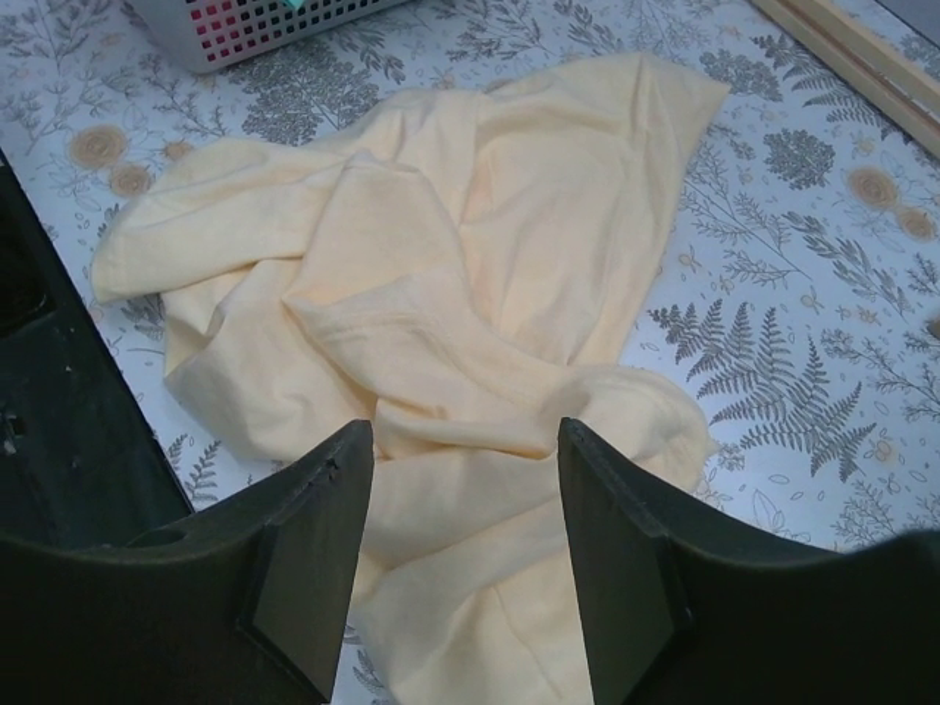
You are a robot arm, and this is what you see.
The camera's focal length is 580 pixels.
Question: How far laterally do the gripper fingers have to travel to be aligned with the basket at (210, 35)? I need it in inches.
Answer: 7.1 inches to the left to line up with the basket at (210, 35).

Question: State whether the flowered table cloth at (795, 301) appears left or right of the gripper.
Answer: Looks like right.

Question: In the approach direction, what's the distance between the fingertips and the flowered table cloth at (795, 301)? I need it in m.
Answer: That'd be 0.204 meters.

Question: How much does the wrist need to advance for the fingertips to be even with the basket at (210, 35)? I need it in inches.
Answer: Close to 13.6 inches.

